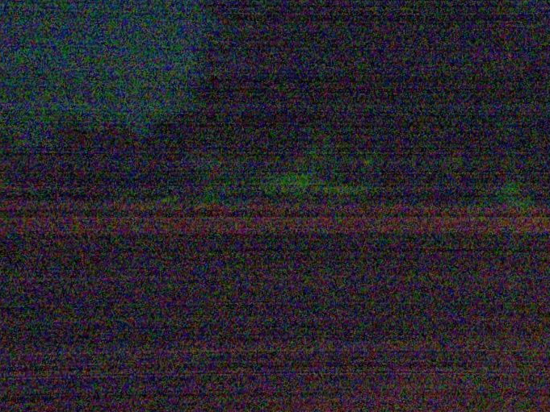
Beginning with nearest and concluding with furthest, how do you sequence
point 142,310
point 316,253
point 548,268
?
1. point 142,310
2. point 548,268
3. point 316,253

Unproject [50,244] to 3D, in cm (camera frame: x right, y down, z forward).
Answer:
(-387, 65, 1474)

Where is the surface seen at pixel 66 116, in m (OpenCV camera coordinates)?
(-9.21, -3.89, 37.65)

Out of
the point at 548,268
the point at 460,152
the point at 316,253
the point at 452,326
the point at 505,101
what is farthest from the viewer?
the point at 460,152

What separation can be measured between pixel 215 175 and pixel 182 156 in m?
5.54

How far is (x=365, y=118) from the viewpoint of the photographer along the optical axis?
34861 millimetres

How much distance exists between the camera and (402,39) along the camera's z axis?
3141 cm

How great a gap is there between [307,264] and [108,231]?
13.3ft

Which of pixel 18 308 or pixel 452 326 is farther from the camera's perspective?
pixel 18 308

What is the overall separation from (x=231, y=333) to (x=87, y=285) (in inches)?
142

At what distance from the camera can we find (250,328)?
7636 millimetres

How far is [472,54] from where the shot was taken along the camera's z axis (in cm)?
3085

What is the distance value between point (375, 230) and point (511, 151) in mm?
23735

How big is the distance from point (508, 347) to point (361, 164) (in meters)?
33.8

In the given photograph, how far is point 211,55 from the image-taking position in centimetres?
3660

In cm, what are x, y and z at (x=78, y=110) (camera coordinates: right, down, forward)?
(-876, -424, 3796)

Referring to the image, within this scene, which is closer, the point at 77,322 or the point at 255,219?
the point at 77,322

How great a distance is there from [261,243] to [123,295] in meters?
5.87

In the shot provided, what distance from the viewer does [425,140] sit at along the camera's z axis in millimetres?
37745

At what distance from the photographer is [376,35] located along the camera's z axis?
31116 millimetres

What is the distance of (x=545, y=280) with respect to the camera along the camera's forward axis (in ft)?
36.9

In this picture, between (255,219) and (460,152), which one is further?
(460,152)

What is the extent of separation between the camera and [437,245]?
14968 millimetres
